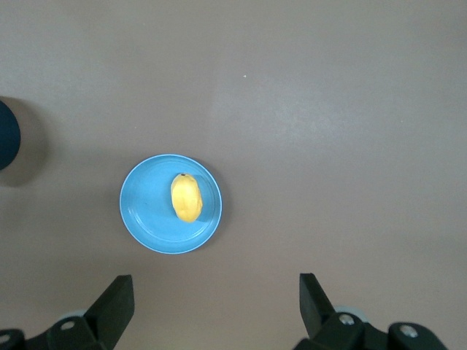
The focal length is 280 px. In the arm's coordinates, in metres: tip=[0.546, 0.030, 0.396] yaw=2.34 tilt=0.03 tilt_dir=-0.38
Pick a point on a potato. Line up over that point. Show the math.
Potato: pixel (186, 197)
Where the gripper would land: (233, 180)
Gap right in the image ≈ -0.082 m
Gap up in the image ≈ -0.021 m
Image right, in the arm's axes = (cos(yaw), sin(yaw)) = (cos(2.34), sin(2.34)) = (-0.696, 0.718)
Image up, in the arm's axes = (-sin(yaw), cos(yaw)) = (-0.718, -0.696)
Move = gap right × image right + gap up × image up = -0.082 × (-0.696, 0.718) + (-0.021) × (-0.718, -0.696) = (0.072, -0.044) m
Target = tip + move = (0.546, 0.030) + (0.072, -0.044) = (0.618, -0.014) m
Length of the move = √(0.072² + (-0.044)²) = 0.084 m
Lined up already (within 0.02 m)? 0.084 ≥ 0.02, so no
